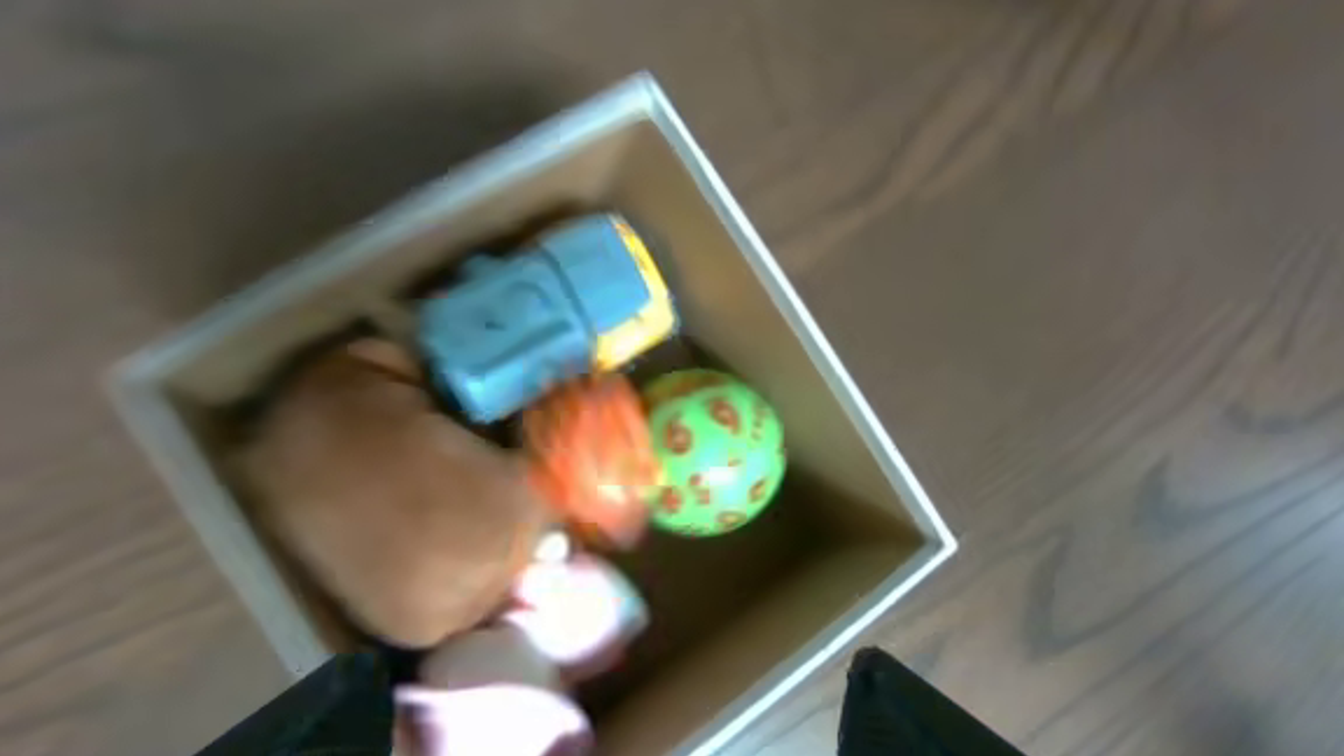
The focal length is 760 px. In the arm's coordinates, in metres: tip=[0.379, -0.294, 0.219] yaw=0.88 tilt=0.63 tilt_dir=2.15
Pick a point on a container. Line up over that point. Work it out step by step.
Container: at (631, 155)
Where the gripper would land: (496, 587)
Offset right in the image ≈ 0.043 m
Offset up in the image ≈ 0.152 m
Image right, in the arm's axes = (cos(yaw), sin(yaw)) = (cos(0.88), sin(0.88)) = (0.637, 0.771)
Image up, in the arm's axes = (-sin(yaw), cos(yaw)) = (-0.771, 0.637)
Move = offset right × image right + offset up × image up = 0.043 × (0.637, 0.771) + 0.152 × (-0.771, 0.637) = (-0.090, 0.130) m
Goal = tip + move = (0.379, -0.294) + (-0.090, 0.130) = (0.289, -0.164) m
Distance to move = √((-0.090)² + 0.130²) = 0.158 m
Lined up to begin with (within 0.02 m)? 0.158 ≥ 0.02, so no
